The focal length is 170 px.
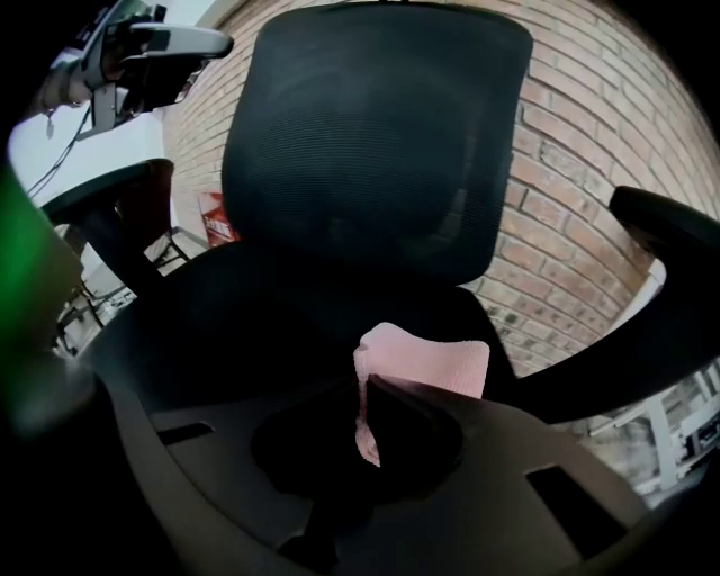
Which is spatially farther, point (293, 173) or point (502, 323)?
point (502, 323)

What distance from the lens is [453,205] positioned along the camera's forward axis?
0.641ft

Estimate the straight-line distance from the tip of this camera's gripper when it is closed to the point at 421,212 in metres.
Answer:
0.208

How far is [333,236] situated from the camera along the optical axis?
26.4 centimetres

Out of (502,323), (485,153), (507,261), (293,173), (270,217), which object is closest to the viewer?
(485,153)

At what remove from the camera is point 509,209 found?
30.1cm

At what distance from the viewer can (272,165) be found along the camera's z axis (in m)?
0.218

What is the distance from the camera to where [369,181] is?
21.2 centimetres

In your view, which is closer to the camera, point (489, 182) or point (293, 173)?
point (489, 182)

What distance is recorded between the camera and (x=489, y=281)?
1.343ft

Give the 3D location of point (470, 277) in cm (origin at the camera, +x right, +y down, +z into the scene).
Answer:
(18.5, -1.9, 26.3)

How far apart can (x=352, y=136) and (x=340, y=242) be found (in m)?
0.160

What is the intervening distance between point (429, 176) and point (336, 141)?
0.139 m

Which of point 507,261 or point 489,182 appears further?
point 507,261

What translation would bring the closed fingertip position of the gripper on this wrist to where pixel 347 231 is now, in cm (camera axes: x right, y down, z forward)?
(-1.8, -14.2, 14.8)

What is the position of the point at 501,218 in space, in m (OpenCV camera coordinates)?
(0.188, -0.095, 0.185)

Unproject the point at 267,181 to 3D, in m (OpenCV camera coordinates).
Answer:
(-0.158, -0.177, 0.232)

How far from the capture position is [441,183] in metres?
0.188

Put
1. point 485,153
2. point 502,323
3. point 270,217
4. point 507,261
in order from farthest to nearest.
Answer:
1. point 502,323
2. point 507,261
3. point 270,217
4. point 485,153

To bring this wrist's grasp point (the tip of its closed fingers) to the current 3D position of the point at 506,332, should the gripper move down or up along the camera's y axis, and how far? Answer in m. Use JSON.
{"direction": "down", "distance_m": 0.091}

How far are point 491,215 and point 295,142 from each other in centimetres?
30.0

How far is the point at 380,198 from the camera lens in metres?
0.219

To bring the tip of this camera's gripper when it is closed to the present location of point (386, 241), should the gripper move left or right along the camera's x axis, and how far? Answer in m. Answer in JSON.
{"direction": "right", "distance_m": 0.042}

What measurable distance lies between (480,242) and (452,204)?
2.75 inches

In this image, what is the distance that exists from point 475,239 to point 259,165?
355 mm

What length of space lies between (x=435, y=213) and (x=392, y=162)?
0.090 metres

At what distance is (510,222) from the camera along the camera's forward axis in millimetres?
313
